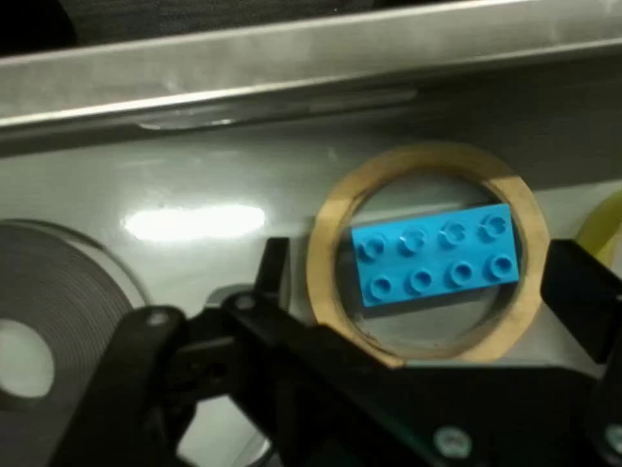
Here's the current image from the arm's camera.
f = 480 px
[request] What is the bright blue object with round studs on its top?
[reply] It is a toy building brick.
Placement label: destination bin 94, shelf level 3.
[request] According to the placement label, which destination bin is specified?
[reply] The specified destination bin is 94.
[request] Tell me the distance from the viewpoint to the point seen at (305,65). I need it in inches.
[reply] 6.4
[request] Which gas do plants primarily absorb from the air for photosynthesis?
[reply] Carbon dioxide
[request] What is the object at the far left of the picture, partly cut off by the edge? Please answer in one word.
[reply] Tape
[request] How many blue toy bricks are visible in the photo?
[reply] There is one blue toy brick visible.
